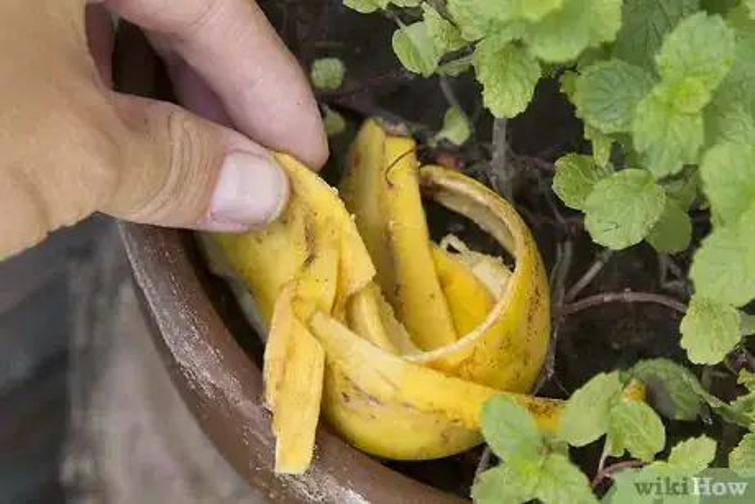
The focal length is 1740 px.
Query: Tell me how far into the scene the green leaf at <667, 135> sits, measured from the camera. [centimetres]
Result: 29.8 cm
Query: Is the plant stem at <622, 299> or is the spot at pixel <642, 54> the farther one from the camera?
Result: the plant stem at <622, 299>
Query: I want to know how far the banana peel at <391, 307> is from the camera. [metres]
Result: 0.364 m
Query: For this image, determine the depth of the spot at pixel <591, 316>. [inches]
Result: 15.5 in
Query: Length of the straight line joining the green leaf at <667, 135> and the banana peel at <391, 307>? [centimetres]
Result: 8.7 cm
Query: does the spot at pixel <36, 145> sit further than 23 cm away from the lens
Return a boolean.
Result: true
